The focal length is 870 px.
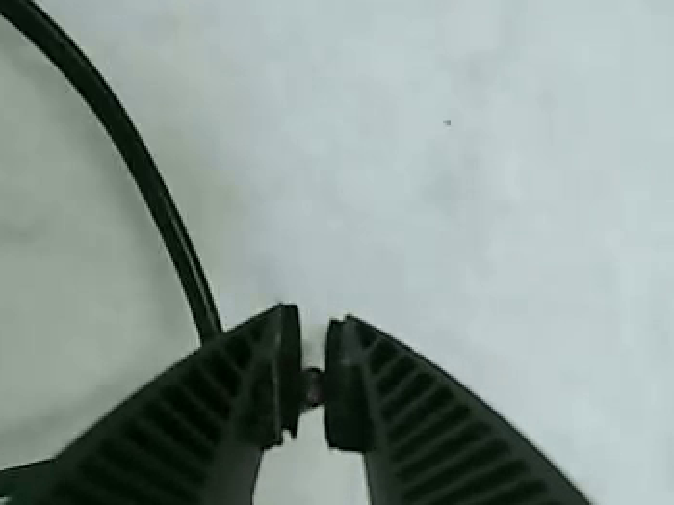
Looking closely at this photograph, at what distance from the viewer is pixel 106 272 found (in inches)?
6.57

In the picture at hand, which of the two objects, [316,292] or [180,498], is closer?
[180,498]

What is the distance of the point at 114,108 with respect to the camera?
151 mm

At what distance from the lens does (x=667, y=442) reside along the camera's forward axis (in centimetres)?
16.6

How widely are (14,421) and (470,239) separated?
0.325 feet

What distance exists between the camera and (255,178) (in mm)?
158

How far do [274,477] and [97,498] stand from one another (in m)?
0.086

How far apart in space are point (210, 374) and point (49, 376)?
0.069 meters

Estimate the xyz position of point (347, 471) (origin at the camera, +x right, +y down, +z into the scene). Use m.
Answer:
(0.002, 0.044, 0.175)

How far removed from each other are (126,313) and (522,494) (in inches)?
3.82

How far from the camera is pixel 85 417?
0.177m

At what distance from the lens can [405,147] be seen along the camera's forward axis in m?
0.153

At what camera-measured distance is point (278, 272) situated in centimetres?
16.3

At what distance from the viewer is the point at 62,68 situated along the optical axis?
0.496 feet

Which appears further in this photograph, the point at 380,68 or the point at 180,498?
the point at 380,68

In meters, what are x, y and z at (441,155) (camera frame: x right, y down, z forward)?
(0.019, -0.017, 0.153)

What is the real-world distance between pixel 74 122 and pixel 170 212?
0.081ft

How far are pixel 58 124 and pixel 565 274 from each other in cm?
9.6

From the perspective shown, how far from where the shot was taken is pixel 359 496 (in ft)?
0.578

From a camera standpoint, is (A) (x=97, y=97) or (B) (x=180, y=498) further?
(A) (x=97, y=97)

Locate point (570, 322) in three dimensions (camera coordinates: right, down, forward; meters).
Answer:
(0.043, 0.013, 0.160)
